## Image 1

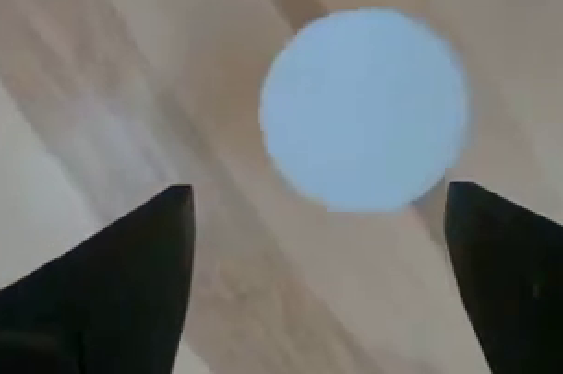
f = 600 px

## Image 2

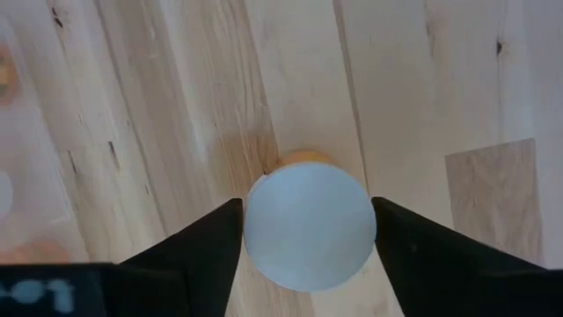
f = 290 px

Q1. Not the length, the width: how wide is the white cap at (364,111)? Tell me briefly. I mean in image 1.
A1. Close to 4.6 centimetres.

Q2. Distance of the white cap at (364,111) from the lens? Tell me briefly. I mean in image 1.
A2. 13.1 centimetres or so.

